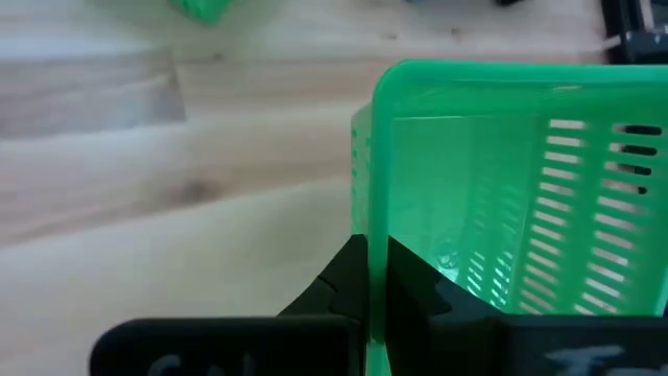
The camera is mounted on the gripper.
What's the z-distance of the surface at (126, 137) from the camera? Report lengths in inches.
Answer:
Somewhere near 6.4 inches.
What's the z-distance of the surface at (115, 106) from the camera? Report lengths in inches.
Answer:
About 6.3 inches.
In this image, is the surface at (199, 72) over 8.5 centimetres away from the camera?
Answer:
yes
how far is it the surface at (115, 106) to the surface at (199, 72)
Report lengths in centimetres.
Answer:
Best guess: 4.5 centimetres.
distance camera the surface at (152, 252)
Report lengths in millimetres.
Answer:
163 millimetres from the camera.
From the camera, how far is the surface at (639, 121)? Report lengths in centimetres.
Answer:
Around 12.7 centimetres.
